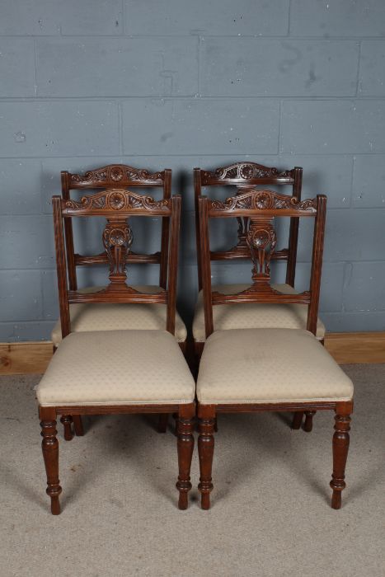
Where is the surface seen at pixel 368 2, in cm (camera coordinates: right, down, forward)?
(74, -121, 292)

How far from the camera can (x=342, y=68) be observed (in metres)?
2.97

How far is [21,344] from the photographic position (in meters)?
3.18

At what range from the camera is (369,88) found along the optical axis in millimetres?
3010

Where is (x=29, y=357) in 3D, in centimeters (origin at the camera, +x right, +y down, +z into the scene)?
(-75, 32, 320)

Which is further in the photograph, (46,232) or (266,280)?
(46,232)

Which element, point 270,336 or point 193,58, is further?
point 193,58

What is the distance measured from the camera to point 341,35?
294 centimetres

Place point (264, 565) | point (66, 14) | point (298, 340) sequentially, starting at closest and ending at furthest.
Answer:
point (264, 565), point (298, 340), point (66, 14)

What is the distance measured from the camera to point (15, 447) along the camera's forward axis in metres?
2.60

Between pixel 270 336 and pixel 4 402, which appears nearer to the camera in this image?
pixel 270 336

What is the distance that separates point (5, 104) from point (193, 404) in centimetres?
158

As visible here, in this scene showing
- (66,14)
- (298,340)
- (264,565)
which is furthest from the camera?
(66,14)

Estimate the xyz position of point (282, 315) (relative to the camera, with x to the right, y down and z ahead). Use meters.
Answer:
(0.33, 0.10, 2.56)

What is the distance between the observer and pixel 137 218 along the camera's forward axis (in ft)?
10.0

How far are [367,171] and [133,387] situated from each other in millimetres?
1622

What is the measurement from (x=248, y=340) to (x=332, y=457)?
1.64ft

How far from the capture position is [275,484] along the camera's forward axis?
2371mm

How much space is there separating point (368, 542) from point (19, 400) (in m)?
1.58

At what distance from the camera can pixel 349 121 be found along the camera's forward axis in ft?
9.98

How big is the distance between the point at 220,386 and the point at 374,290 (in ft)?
4.68

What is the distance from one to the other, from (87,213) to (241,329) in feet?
2.20

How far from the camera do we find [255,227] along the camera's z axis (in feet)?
7.86
